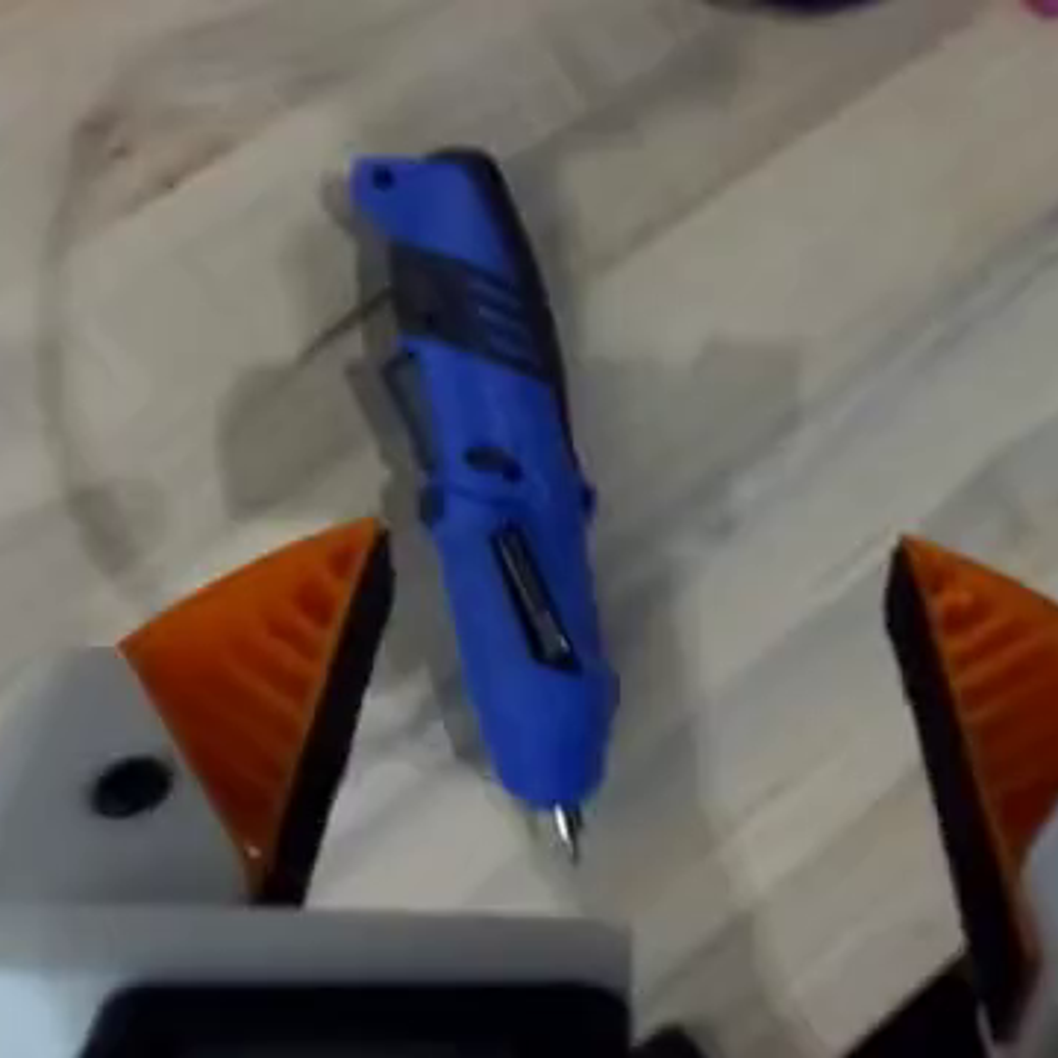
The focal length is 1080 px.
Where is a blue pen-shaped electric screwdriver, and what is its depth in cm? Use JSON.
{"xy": [474, 365], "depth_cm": 30.9}
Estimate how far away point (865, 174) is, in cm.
37.8
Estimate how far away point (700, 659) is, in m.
0.39
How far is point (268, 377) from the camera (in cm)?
32.8
